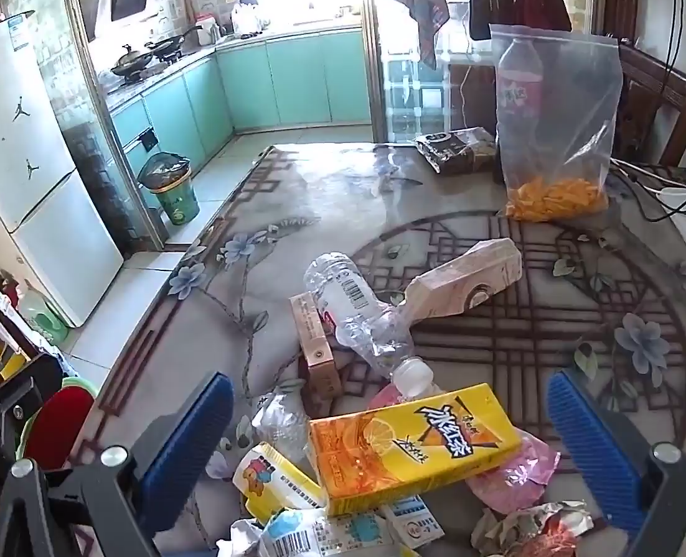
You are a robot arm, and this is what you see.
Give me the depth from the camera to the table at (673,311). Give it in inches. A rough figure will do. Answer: Its depth is about 13 inches.
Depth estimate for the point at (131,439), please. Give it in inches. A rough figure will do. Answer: Estimated at 13 inches.
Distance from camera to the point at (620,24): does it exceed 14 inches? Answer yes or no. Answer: Yes
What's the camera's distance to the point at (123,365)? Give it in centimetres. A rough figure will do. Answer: Roughly 41 centimetres from the viewpoint.
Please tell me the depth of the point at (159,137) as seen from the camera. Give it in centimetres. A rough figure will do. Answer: I'd say 206 centimetres.
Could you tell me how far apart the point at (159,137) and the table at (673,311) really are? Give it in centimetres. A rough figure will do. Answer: I'd say 249 centimetres.
